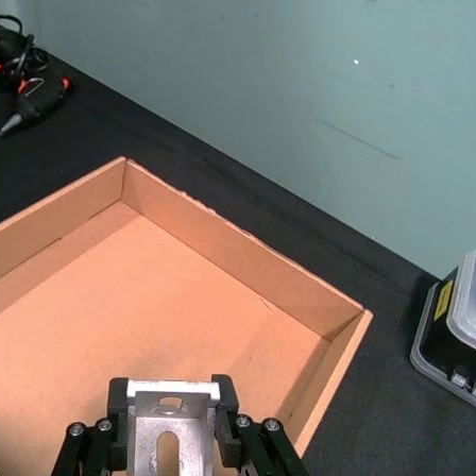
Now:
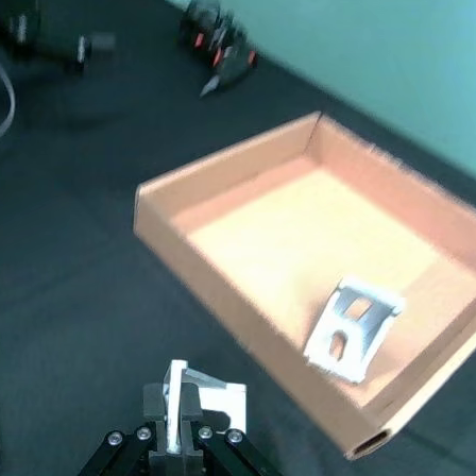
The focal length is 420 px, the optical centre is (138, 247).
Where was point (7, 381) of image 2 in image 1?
out of view
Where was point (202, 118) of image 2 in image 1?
[1, 165]
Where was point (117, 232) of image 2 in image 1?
out of view
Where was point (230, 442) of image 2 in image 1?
on the gripper
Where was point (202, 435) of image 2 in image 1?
on the gripper
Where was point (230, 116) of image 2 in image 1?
[36, 158]
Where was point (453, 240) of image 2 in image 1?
[281, 292]
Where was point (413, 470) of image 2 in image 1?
out of view
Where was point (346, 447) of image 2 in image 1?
out of view
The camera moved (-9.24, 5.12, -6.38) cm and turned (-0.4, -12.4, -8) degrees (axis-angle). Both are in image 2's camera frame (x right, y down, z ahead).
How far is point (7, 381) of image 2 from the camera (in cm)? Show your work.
Same point in image 1: out of view, so can't triangulate
Depth by eye ≈ 23.3 cm
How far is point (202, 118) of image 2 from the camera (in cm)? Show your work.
Same point in image 1: (1, 165)
Lens distortion: small
Corrected for the turn = (1, 165) rotated by (0.4, 12.4, 8) degrees = (108, 154)
Shift in x = 108 − 202 = -94 px
Pixels from centre = 108 − 138 = -30 px
Depth = (focal length × move right − pixels from centre × move ahead) / shift = (420 × (-9.24) − (-30) × (-6.38)) / (-94) = (-3880.8 − 191.4) / (-94) = -4072.2 / (-94) = 43.3 cm
